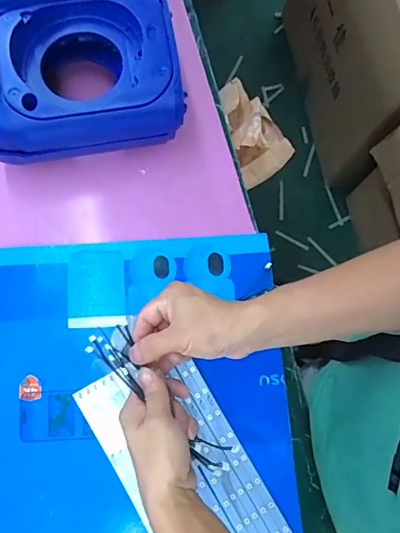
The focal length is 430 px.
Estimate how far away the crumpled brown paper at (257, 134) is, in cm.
86.8
